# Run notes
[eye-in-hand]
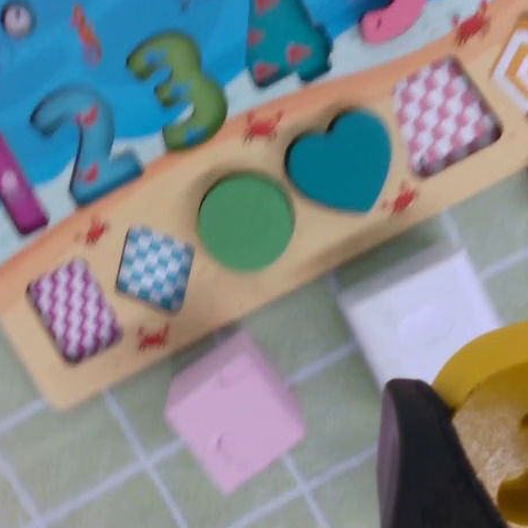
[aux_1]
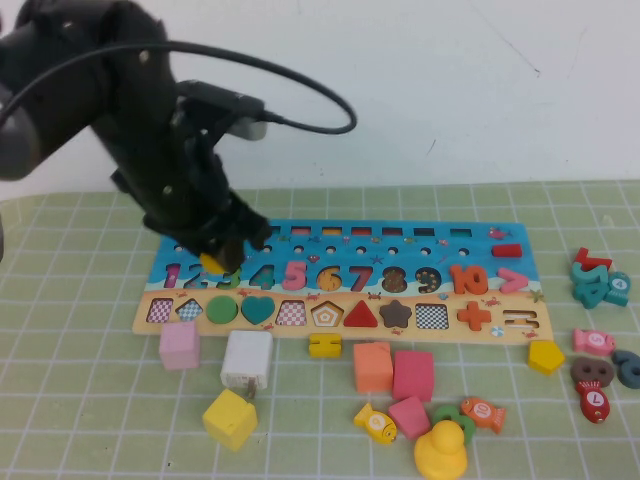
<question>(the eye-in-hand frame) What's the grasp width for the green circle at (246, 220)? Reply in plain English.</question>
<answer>The real width of the green circle at (246, 220) is roughly 0.035m.</answer>
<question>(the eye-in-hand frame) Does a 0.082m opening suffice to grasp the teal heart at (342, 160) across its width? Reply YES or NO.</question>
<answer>YES</answer>
